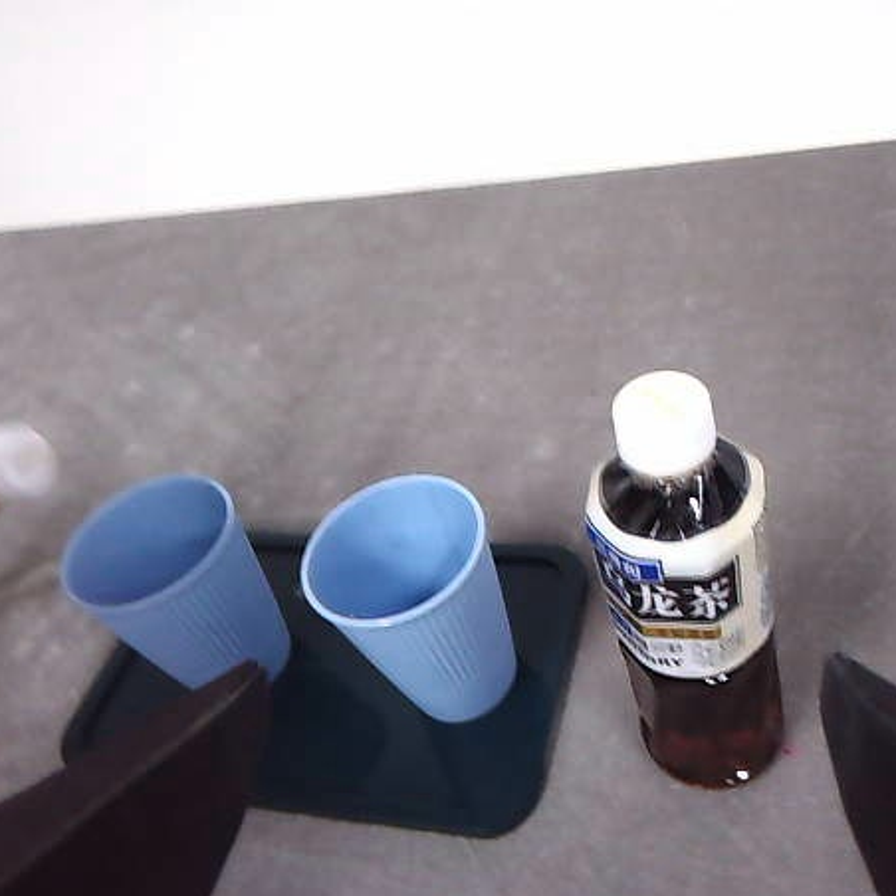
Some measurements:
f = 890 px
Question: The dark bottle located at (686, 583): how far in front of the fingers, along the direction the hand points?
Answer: 14.9 cm forward.

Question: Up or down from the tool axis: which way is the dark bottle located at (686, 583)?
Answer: You'd move down.

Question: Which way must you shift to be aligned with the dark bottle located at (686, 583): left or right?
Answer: Going by the photo, right.

